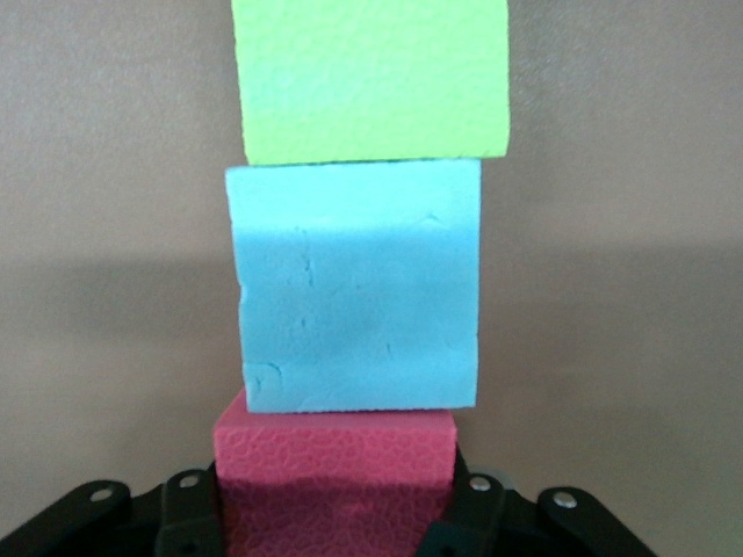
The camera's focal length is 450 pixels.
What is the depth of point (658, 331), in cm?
16.4
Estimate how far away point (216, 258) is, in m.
0.16
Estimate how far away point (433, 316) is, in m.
0.11
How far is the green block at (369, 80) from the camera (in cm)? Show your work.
Real size ≈ 5.6 cm
Opposite edges: (239, 82), (507, 79)
Size in the image = √((507 − 239)² + (82 − 79)²) = 268 px
Distance = focal length × real size ÷ size in the image = 450 × 5.6 ÷ 268 = 9.4 cm
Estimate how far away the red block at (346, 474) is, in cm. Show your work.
Real size ≈ 6.0 cm
Opposite edges: (217, 474), (452, 474)
Size in the image = 452 − 217 = 235 px
Distance = focal length × real size ÷ size in the image = 450 × 6.0 ÷ 235 = 11.5 cm
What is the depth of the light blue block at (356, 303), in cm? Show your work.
Real size ≈ 6.0 cm
Opposite edges: (353, 163), (360, 409)
Size in the image = √((360 − 353)² + (409 − 163)²) = 246 px
Distance = focal length × real size ÷ size in the image = 450 × 6.0 ÷ 246 = 11.0 cm
